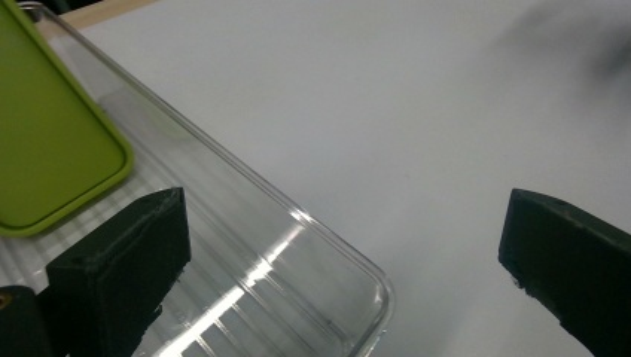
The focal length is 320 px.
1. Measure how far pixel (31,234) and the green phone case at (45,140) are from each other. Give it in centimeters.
Roughly 5 centimeters in a straight line.
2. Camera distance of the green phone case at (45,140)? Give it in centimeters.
The green phone case at (45,140) sits about 17 centimeters away.
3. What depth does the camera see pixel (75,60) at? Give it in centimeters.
27 centimeters.
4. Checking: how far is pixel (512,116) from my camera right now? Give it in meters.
That's 0.24 meters.
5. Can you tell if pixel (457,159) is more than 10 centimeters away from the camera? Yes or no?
Yes
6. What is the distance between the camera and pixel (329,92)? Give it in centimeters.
That's 25 centimeters.
